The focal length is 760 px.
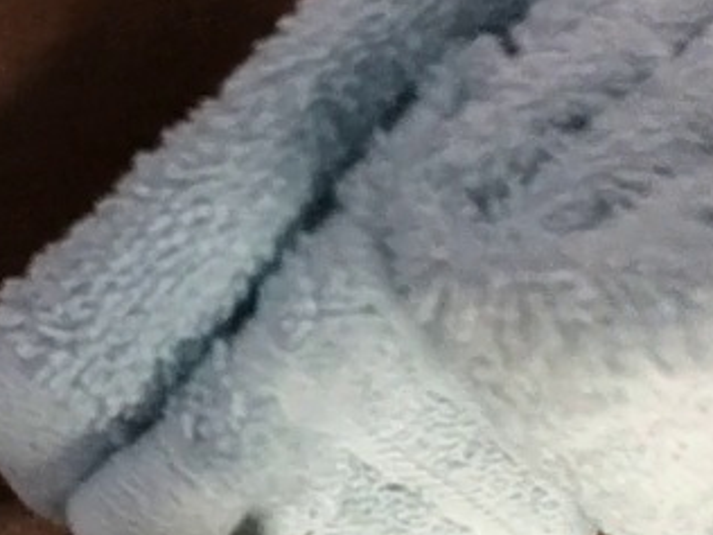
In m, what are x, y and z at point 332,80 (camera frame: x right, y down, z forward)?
(-0.002, -0.019, 0.074)

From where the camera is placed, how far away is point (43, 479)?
71 mm

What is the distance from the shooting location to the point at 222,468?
0.072 m

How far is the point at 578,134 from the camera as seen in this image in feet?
0.227

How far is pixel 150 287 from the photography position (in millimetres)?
72

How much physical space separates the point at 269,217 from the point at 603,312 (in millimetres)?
34

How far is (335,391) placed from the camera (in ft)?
0.250

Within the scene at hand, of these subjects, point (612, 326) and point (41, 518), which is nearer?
point (612, 326)

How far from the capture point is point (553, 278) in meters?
0.066

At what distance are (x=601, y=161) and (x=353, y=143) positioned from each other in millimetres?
25

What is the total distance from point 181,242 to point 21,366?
0.020 m

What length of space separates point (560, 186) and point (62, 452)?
0.054m

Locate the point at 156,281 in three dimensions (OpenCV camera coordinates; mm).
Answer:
(-19, 1, 72)

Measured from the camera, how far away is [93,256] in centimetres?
7.1

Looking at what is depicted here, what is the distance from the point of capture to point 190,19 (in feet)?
0.269

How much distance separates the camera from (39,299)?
0.227 ft

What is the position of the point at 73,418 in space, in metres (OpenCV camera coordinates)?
(-0.027, 0.015, 0.069)

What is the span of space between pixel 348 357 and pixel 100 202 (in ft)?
0.106

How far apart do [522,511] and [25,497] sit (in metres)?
0.086
